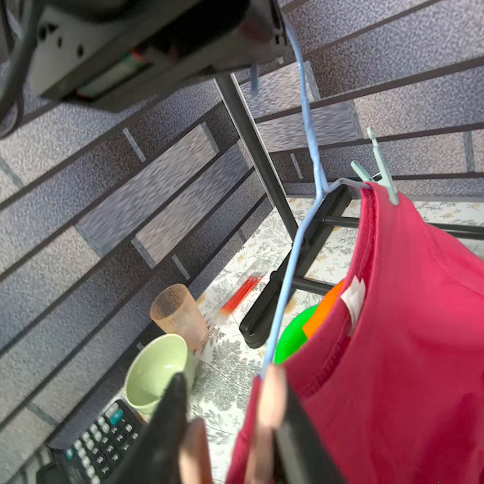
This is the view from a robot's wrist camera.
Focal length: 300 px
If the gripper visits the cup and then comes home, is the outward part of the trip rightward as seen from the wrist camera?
no
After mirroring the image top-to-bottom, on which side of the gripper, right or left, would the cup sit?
left
